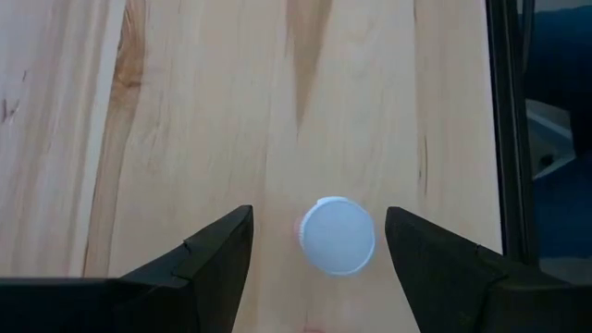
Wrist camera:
side offset the white cap (cm; use signs: + is left) = -0.4
distance camera to the white cap (cm) = 10.7
